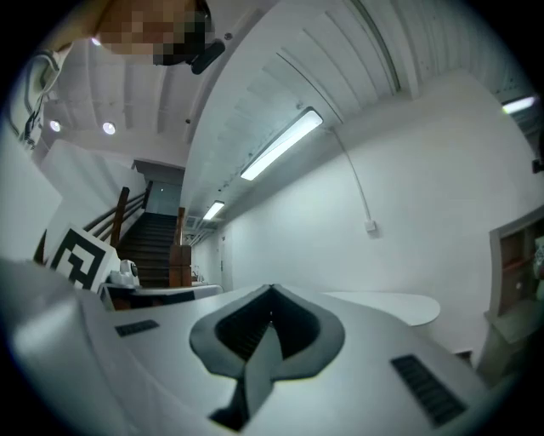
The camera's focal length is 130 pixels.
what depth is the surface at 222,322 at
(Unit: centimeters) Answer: 5.4 cm.
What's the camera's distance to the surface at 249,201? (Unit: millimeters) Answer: 2623 mm.
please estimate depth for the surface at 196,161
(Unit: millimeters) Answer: 1438 mm.
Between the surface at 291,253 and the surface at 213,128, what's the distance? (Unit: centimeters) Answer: 166.0 cm.
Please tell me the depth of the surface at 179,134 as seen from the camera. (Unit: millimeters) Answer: 3531 mm.
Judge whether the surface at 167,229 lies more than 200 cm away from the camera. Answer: Yep.
